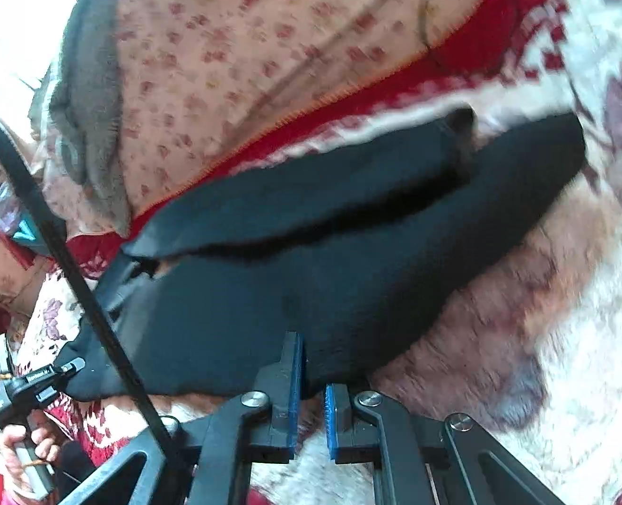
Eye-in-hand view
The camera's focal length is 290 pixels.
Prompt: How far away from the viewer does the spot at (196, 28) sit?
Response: About 35.5 centimetres.

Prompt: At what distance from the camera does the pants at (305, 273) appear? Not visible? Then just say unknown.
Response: That's 15.2 centimetres.

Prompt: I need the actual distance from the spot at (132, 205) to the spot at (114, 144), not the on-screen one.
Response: Best guess: 15.0 centimetres.

